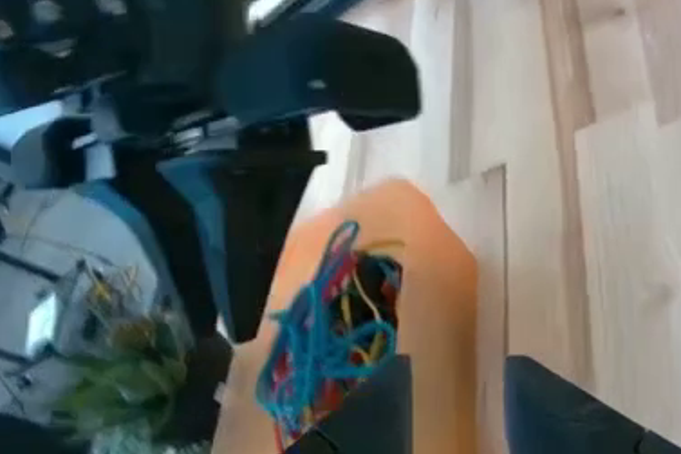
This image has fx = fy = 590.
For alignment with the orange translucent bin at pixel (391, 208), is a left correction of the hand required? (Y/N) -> Y.
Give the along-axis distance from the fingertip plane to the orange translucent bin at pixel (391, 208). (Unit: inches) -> 8.3in.
